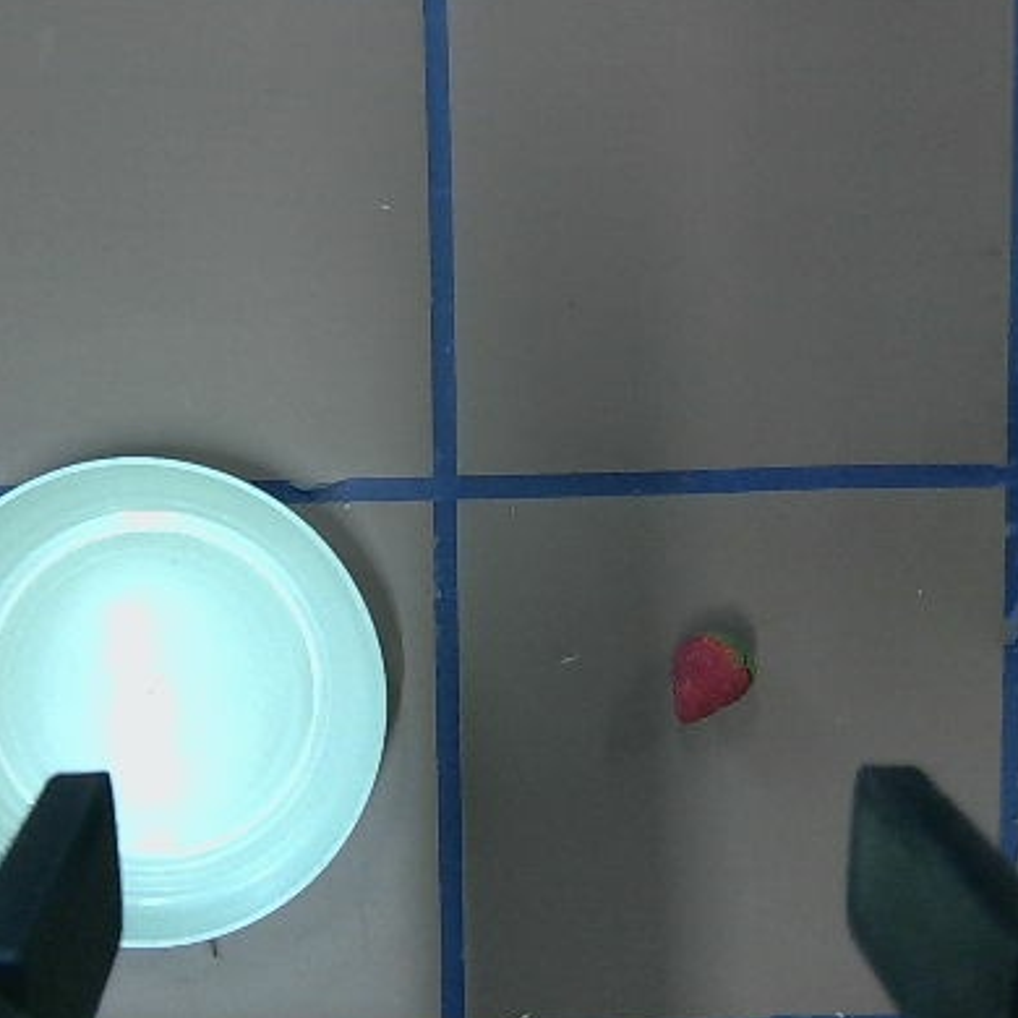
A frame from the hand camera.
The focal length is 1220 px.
- Is the red strawberry at (713,669) too broad to fit between fingers with a 0.047 meters opening? Reply YES or NO.
- NO
- As the image shows it, is the red strawberry at (713,669) left or right of the pale mint plate at (139,622)?
- right
